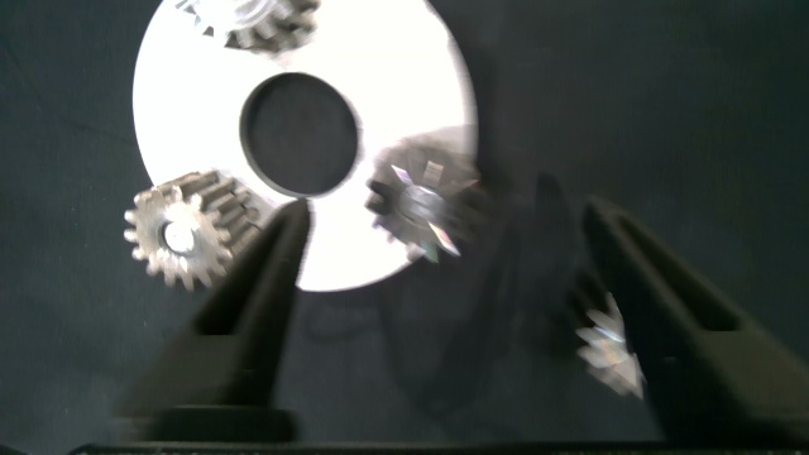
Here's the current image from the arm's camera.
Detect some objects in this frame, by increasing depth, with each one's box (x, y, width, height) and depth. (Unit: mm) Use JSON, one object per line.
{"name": "silver metal gear", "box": [124, 171, 135, 120], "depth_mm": 146}
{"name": "silver metal gear", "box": [367, 142, 111, 120], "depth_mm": 146}
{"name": "white disc", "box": [133, 0, 344, 291], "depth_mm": 154}
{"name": "silver metal gear", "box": [576, 293, 67, 105], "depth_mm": 172}

